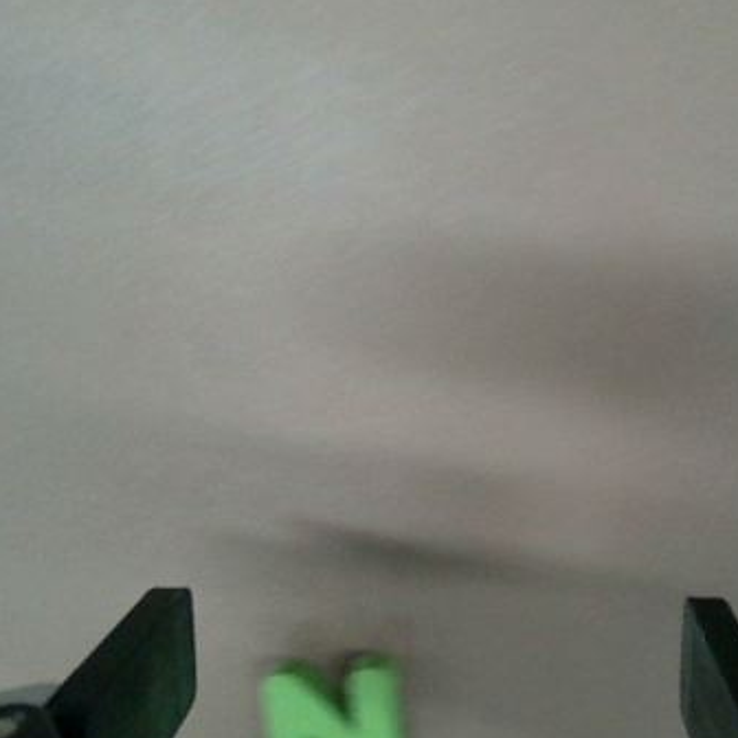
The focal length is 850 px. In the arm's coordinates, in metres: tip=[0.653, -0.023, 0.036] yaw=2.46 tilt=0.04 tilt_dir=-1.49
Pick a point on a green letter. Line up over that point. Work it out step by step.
Green letter: pixel (312, 725)
Spot straight below the gripper: (454, 567)
Gap right in the image: about -0.034 m
Gap up in the image: about -0.037 m
Image right, in the arm's axes = (cos(yaw), sin(yaw)) = (cos(2.46), sin(2.46)) = (-0.777, 0.630)
Image up, in the arm's axes = (-sin(yaw), cos(yaw)) = (-0.630, -0.777)
Move = gap right * image right + gap up * image up = -0.034 * (-0.777, 0.630) + (-0.037) * (-0.630, -0.777) = (0.050, 0.007) m
Goal = tip + move = (0.653, -0.023) + (0.050, 0.007) = (0.703, -0.016) m
Distance to move = sqrt(0.050^2 + 0.007^2) = 0.050 m
Already lined up (within 0.02 m)? 0.050 >= 0.02, so no
